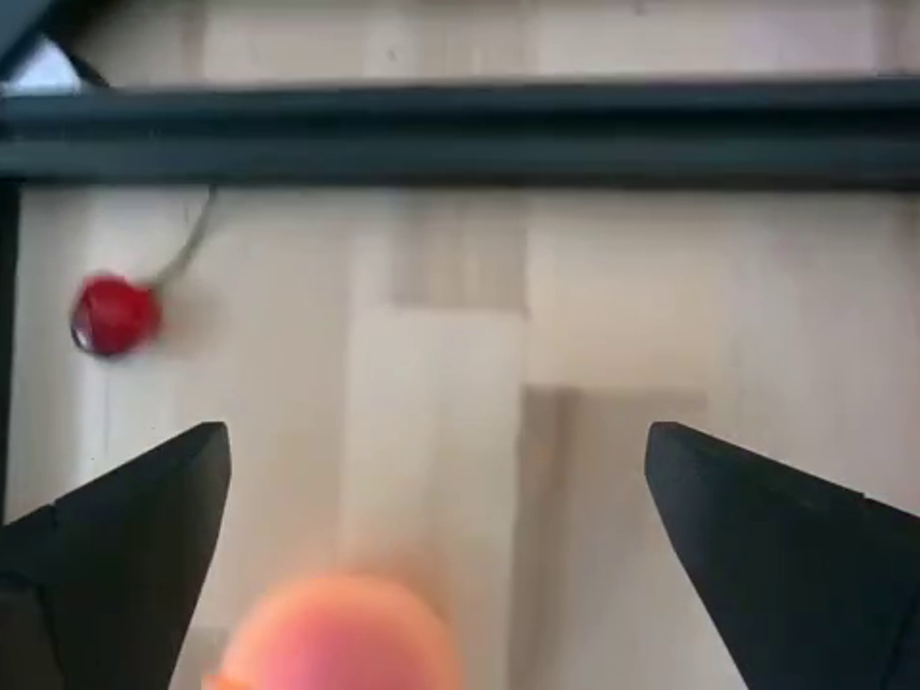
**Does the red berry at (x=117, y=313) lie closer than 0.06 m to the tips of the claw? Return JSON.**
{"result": false}

